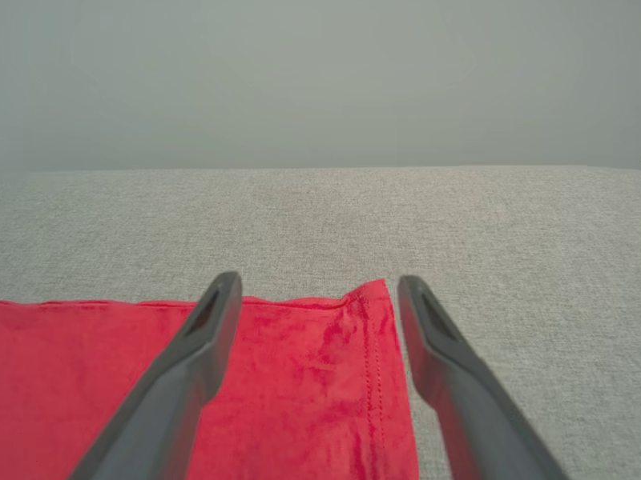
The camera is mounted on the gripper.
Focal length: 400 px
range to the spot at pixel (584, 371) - 191 mm
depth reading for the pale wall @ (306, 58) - 482 mm
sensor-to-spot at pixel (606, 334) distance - 208 mm
